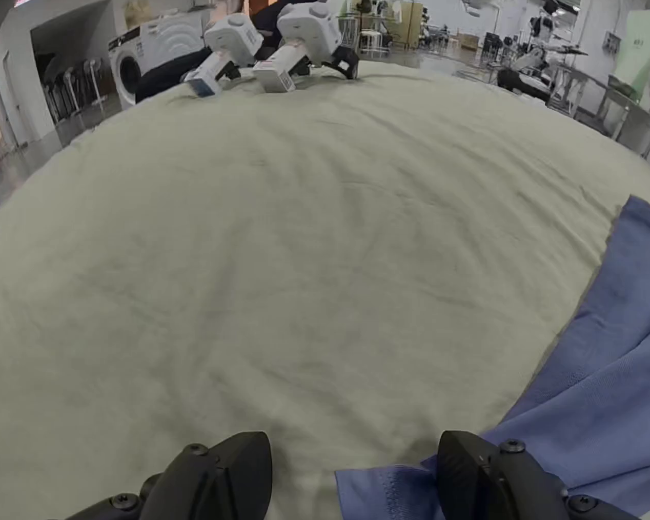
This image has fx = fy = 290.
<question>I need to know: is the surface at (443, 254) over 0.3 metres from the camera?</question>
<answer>No.</answer>
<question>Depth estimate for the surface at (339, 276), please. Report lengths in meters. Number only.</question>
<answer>0.155</answer>
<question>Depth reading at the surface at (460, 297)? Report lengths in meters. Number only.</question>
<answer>0.142</answer>
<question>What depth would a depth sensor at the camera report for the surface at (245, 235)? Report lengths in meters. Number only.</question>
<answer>0.182</answer>
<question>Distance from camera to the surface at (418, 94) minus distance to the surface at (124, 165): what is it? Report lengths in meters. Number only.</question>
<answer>0.164</answer>
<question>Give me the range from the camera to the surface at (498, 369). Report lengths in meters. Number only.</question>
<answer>0.112</answer>
